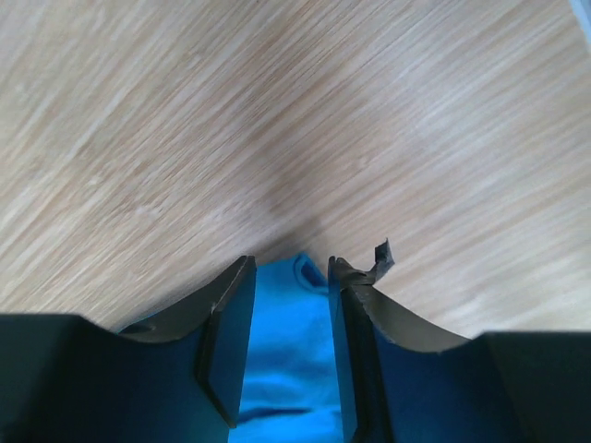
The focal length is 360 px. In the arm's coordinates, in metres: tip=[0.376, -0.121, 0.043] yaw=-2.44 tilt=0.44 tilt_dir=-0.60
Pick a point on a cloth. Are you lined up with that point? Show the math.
Cloth: at (290, 403)
Spot straight below the gripper: (297, 237)
Gap right in the image: about -0.001 m
Gap up in the image: about -0.105 m
Image right, in the arm's axes = (cos(yaw), sin(yaw)) = (cos(-2.44), sin(-2.44)) = (-0.764, -0.645)
Image up, in the arm's axes = (-sin(yaw), cos(yaw)) = (0.645, -0.764)
Move = gap right * image right + gap up * image up = -0.001 * (-0.764, -0.645) + (-0.105) * (0.645, -0.764) = (-0.067, 0.081) m
Target = tip + move = (0.376, -0.121) + (-0.067, 0.081) = (0.309, -0.040) m
Distance to move = sqrt((-0.067)^2 + 0.081^2) = 0.105 m
Lined up (within 0.02 m)? 0.105 >= 0.02, so no
